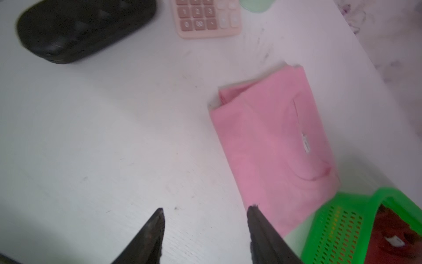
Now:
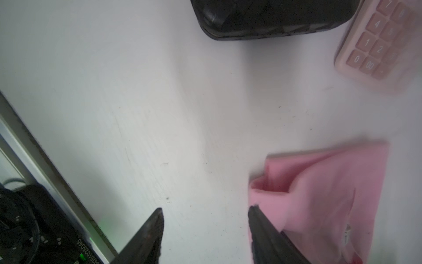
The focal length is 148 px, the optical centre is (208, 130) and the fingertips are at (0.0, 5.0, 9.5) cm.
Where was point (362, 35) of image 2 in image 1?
[178, 9]
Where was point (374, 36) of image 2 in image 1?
[186, 6]
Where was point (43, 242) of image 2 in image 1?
out of view
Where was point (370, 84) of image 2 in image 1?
[212, 35]
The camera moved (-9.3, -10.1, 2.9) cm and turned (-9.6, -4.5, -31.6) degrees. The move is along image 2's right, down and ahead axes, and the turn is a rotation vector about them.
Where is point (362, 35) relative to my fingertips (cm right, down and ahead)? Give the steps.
Match in image 1: (178, 9)
Lens distortion: small, but non-square pixels can throw off triangulation
Depth ≈ 16.3 cm
Right of the camera ≈ 17.0 cm
Down from the camera ≈ -9.8 cm
Offset = (right, down, depth) - fingertips = (17.0, -9.8, 16.3) - (0.0, 5.0, 9.5) = (17.0, -14.8, 6.8) cm
Would closing now pinch that exact spot? no
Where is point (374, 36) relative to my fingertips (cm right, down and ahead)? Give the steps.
Match in image 1: (186, 6)
Lens distortion: small, but non-square pixels can throw off triangulation
Depth ≈ 16.4 cm
Right of the camera ≈ 18.4 cm
Down from the camera ≈ -9.8 cm
Offset = (right, down, depth) - fingertips = (18.4, -9.8, 16.4) - (0.0, 5.0, 9.5) = (18.4, -14.8, 6.9) cm
Would closing now pinch that exact spot? no
